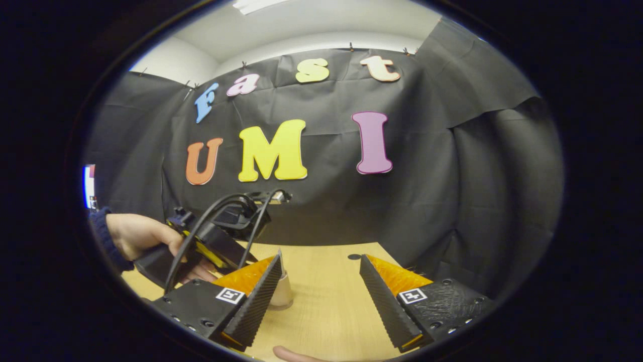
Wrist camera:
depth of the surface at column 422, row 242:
599mm
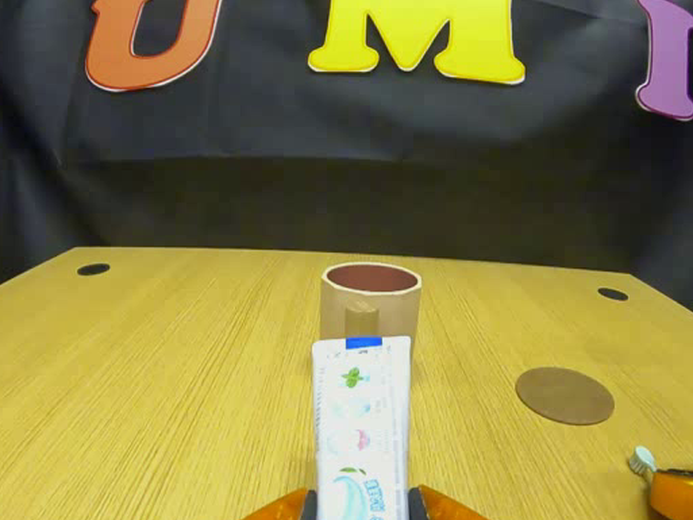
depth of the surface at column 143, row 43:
584mm
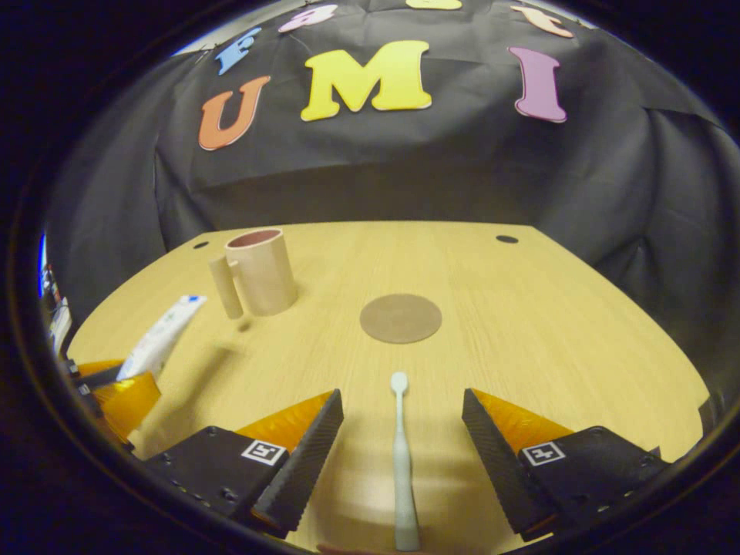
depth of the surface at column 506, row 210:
561mm
